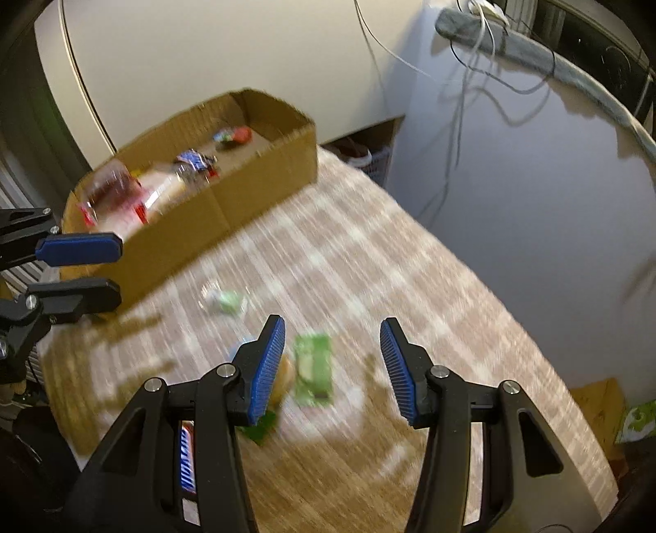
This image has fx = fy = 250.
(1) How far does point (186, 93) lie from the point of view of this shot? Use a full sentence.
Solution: From the viewpoint of this photo, point (186, 93) is 24.8 centimeters away.
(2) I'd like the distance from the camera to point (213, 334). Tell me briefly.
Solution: Looking through the camera, point (213, 334) is about 16.4 centimeters away.
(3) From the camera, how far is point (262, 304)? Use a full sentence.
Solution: The distance between the camera and point (262, 304) comes out to 17.6 centimeters.
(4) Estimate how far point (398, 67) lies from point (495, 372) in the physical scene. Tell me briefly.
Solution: The distance of point (495, 372) from point (398, 67) is about 58.4 centimeters.
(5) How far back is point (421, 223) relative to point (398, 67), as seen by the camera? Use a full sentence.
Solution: Behind point (398, 67), at a greater camera distance, sits point (421, 223), by 32.8 centimeters.
